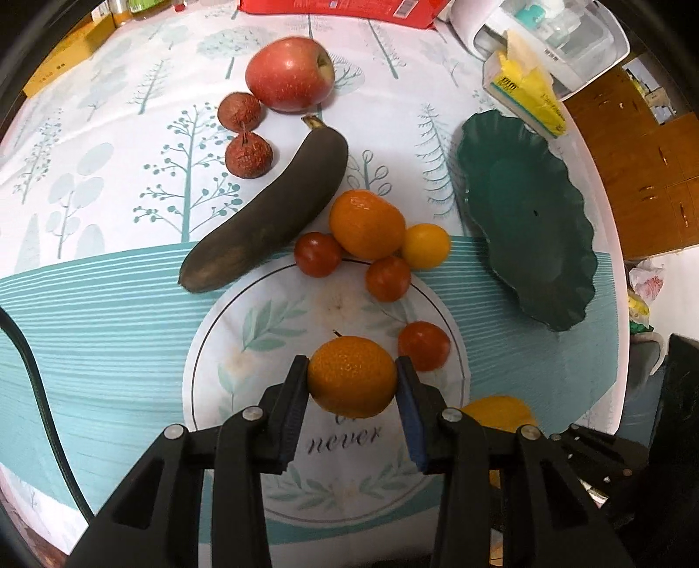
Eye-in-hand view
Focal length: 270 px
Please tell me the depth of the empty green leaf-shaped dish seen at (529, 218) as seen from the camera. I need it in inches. 8.7
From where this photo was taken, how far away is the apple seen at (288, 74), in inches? 5.0
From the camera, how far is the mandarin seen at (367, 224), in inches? 5.4
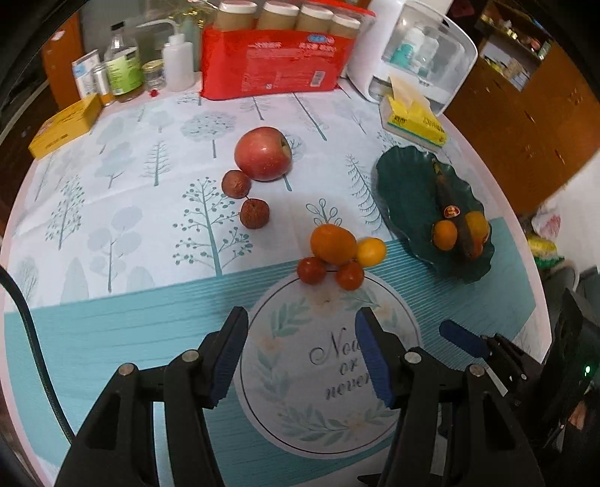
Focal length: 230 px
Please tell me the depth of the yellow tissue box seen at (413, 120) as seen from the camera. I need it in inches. 13.5
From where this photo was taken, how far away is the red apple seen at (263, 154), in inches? 8.7
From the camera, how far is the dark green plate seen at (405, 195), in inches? 12.0
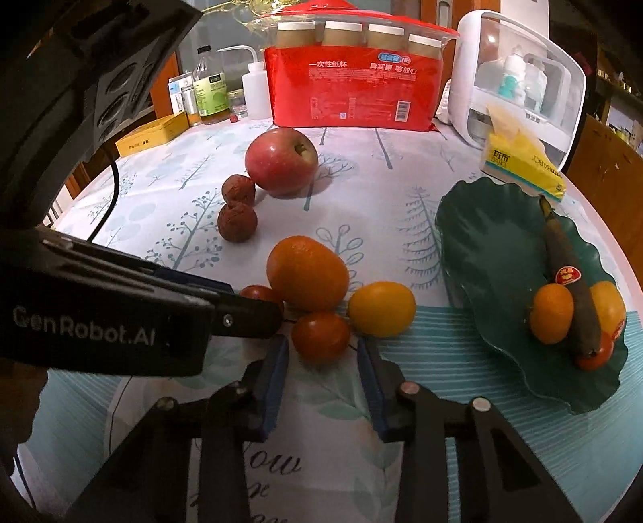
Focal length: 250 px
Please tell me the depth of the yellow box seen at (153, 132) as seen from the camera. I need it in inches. 14.5
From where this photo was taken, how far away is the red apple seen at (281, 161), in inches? 7.2
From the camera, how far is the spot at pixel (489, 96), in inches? 9.3
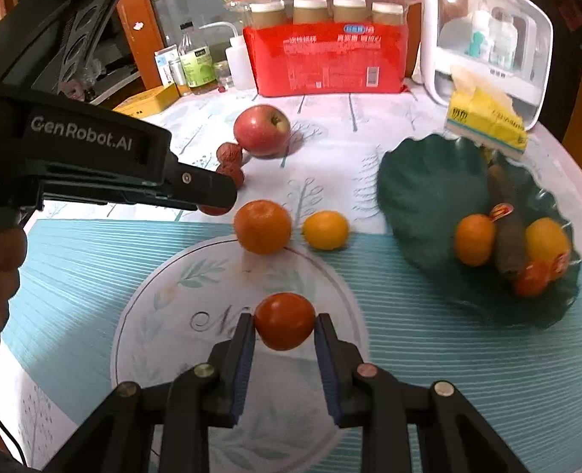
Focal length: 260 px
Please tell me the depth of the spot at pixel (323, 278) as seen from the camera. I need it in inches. 7.6
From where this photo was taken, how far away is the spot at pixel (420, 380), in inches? 5.3
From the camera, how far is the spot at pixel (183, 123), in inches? 17.1
